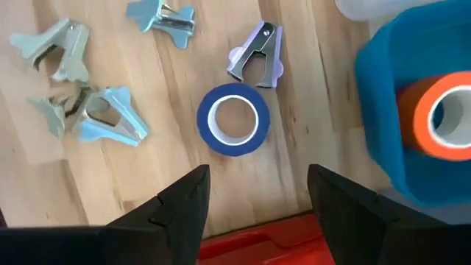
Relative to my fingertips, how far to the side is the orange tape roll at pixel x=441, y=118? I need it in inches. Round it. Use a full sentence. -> The left/right displacement of the orange tape roll at pixel x=441, y=118 relative to the tool tip is 6 inches to the right.
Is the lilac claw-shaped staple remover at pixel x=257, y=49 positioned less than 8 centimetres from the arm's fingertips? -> no
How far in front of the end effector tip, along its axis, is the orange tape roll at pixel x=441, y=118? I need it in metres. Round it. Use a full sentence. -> Along the gripper's pointing direction, the orange tape roll at pixel x=441, y=118 lies ahead of the fingertips by 0.09 metres.
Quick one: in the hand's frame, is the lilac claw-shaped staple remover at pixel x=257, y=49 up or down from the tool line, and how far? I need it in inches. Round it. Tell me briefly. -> Move 2 inches up.
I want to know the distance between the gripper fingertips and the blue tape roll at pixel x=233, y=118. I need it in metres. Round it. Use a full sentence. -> The distance separating the blue tape roll at pixel x=233, y=118 from the fingertips is 0.12 metres.
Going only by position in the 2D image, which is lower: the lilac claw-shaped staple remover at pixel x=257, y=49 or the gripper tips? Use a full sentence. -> The gripper tips are lower in the 2D image.
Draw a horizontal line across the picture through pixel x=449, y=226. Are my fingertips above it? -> Yes.
